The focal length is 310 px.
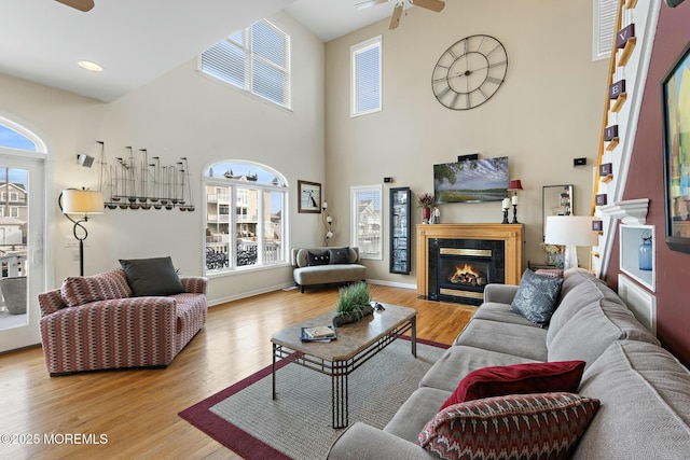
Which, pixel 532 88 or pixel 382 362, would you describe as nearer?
pixel 382 362

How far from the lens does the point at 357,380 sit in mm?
2490

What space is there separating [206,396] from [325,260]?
4.09 meters

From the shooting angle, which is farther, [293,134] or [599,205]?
[293,134]

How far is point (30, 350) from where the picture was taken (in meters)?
3.20

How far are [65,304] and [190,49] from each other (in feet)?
8.40

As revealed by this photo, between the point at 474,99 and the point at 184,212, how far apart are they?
523 centimetres

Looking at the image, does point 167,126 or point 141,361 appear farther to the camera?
point 167,126

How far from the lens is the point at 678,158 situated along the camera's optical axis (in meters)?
1.25

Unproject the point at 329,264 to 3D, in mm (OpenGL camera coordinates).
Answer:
(-322, -710, -6289)

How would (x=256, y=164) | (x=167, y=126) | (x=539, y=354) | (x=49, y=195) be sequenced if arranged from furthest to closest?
(x=256, y=164) > (x=167, y=126) > (x=49, y=195) > (x=539, y=354)

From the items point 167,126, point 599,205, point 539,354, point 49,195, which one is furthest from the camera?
point 167,126

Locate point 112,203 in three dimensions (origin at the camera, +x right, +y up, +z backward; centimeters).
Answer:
(-291, 34, -382)

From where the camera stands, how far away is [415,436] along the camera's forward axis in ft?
3.98

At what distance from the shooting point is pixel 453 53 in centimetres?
565

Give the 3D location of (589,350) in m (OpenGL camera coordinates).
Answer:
(1.09, -0.54, -1.37)

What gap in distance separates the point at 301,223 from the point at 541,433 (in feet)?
19.8

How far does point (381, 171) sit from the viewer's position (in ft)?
21.2

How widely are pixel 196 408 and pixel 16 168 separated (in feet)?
10.6

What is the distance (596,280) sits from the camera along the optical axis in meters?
2.35

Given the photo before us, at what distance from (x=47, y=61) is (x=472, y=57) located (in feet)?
19.3

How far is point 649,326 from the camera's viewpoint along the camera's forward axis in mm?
1687

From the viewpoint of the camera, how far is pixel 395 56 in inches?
247
